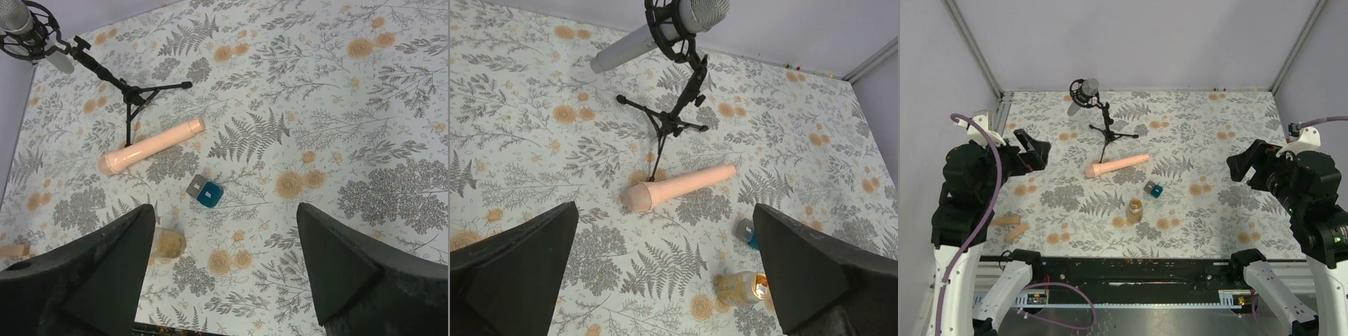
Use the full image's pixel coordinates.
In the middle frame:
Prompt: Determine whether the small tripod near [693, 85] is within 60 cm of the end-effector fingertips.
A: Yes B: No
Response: A

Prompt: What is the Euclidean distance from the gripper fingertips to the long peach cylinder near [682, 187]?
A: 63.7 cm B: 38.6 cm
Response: B

